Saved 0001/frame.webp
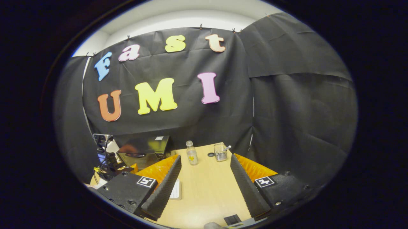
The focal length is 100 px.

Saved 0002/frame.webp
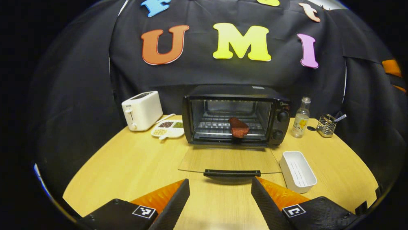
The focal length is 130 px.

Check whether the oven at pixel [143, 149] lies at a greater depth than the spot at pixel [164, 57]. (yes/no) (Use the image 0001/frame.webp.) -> No
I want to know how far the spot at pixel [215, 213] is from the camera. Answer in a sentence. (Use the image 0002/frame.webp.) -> The distance between the lens and the spot at pixel [215, 213] is 20.1cm.
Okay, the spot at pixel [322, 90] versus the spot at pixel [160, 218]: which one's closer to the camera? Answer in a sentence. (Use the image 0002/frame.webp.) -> From the camera's viewpoint, the closer of the spot at pixel [322, 90] and the spot at pixel [160, 218] is the spot at pixel [160, 218].
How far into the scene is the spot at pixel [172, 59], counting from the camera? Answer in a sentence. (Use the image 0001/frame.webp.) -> The image puts the spot at pixel [172, 59] at a depth of 73.8cm.
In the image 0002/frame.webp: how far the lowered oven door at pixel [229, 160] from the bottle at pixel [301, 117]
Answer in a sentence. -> The distance separating the lowered oven door at pixel [229, 160] and the bottle at pixel [301, 117] is roughly 34.3cm.
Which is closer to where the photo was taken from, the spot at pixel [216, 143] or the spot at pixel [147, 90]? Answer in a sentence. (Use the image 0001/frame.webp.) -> Between the spot at pixel [216, 143] and the spot at pixel [147, 90], the lens is nearest to the spot at pixel [147, 90].
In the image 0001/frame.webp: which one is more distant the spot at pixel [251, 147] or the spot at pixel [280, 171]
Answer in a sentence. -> Of the spot at pixel [251, 147] and the spot at pixel [280, 171], the more remote from the camera is the spot at pixel [251, 147].
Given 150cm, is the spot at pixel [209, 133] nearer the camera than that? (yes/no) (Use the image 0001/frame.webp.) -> Yes
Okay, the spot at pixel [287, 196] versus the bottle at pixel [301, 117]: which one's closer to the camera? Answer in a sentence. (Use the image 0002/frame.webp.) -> Between the spot at pixel [287, 196] and the bottle at pixel [301, 117], the one that comes first in depth is the spot at pixel [287, 196].
